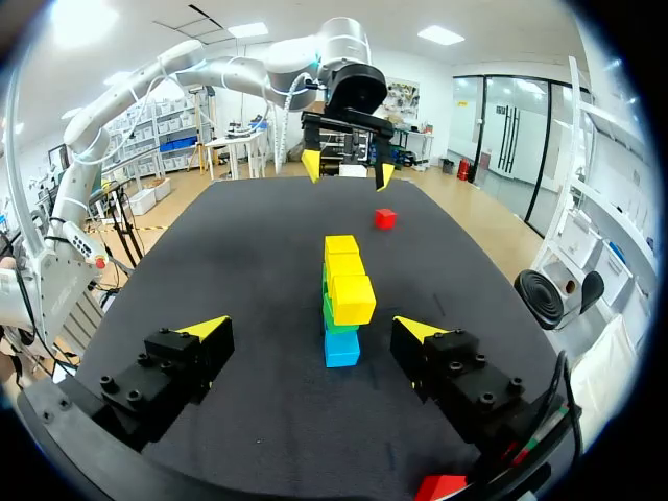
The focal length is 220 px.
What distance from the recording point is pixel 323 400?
0.17 metres

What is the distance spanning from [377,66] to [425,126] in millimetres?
1672

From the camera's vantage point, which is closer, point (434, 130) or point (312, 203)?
point (312, 203)

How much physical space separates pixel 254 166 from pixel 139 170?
3.31 metres

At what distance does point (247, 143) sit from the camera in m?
2.17

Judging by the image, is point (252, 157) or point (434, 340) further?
point (252, 157)

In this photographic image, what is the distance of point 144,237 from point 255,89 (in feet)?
7.10

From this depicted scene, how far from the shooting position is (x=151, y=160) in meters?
3.43

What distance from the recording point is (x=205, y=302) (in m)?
0.26

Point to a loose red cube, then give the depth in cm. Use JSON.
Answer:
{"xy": [385, 217], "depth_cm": 41.6}

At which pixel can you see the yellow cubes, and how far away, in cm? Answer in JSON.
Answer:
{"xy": [346, 269], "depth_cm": 19.1}

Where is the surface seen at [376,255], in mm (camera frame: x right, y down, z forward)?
(93, 21, 357)

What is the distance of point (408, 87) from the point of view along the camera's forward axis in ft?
11.36

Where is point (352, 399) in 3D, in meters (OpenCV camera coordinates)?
(0.030, 0.146, 0.166)

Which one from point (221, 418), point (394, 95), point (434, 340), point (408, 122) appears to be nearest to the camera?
point (434, 340)

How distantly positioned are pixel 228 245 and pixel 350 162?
246.4 cm

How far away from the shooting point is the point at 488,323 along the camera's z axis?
0.23 m

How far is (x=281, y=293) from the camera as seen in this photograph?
0.926 feet

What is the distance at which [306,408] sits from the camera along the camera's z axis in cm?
15.8
